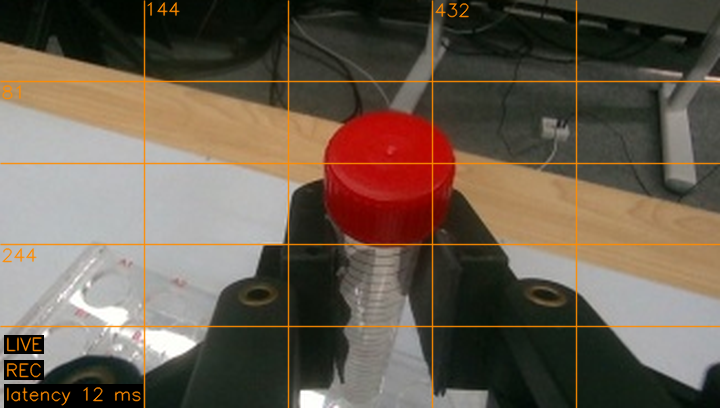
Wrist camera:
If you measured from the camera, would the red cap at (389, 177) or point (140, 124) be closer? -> red cap at (389, 177)
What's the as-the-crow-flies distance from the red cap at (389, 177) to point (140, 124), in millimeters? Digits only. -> 374
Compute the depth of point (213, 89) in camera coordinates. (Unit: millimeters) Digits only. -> 1495
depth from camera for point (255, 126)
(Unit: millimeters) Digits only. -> 388
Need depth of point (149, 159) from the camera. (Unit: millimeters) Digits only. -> 324
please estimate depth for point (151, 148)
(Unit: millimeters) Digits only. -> 331
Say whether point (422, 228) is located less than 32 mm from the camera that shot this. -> No.
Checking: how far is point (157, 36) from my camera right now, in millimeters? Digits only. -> 1383
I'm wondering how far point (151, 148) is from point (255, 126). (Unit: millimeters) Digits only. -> 88
